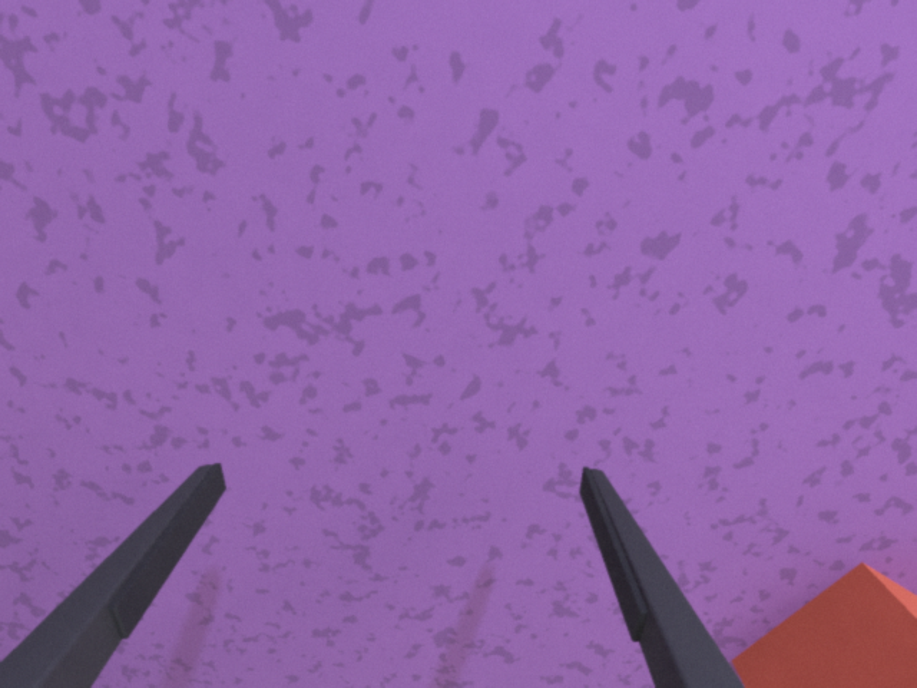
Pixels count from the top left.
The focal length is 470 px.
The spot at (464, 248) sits 56 mm from the gripper's fingertips.
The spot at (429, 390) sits 32 mm from the gripper's fingertips.
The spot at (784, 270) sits 105 mm from the gripper's fingertips.
